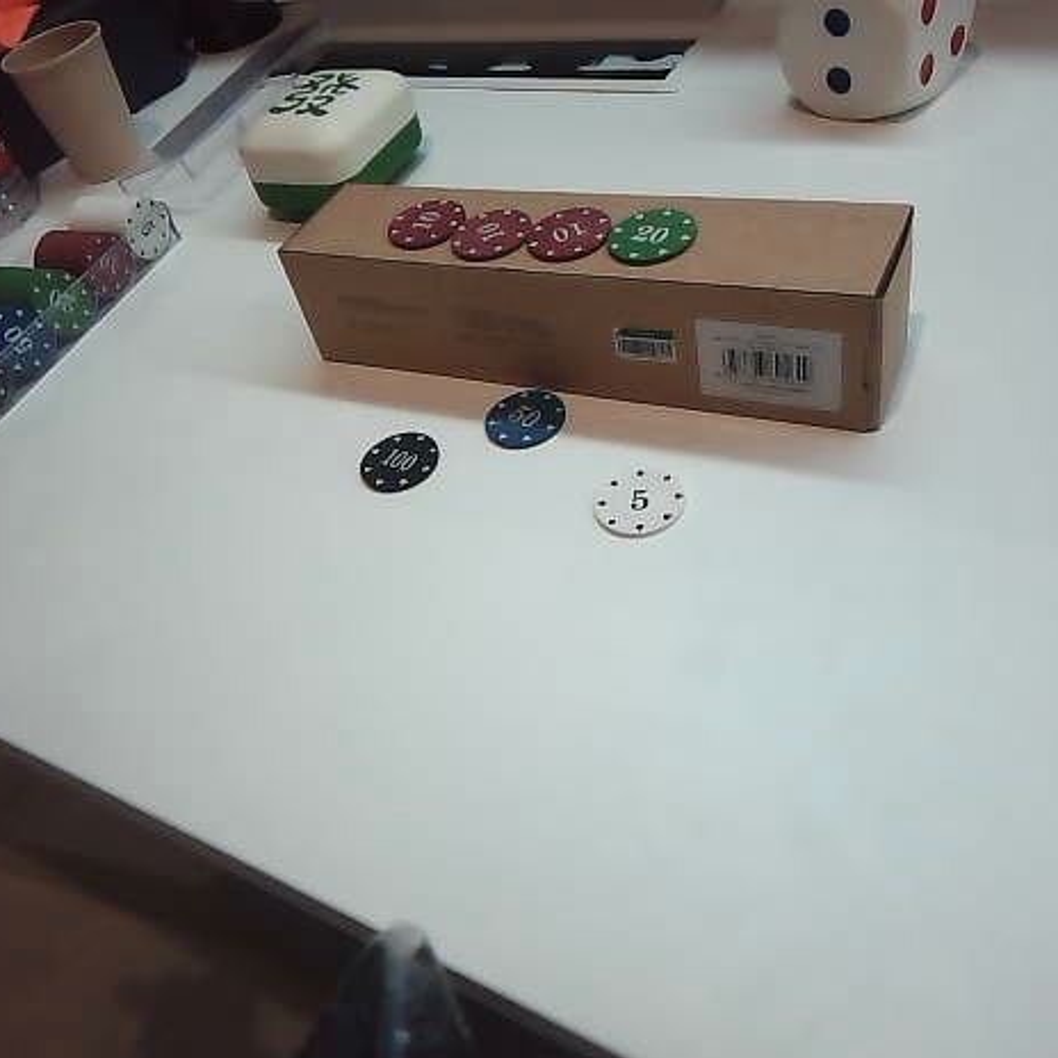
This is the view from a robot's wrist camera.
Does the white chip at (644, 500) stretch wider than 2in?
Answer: No.
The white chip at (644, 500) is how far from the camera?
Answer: 17.2in.
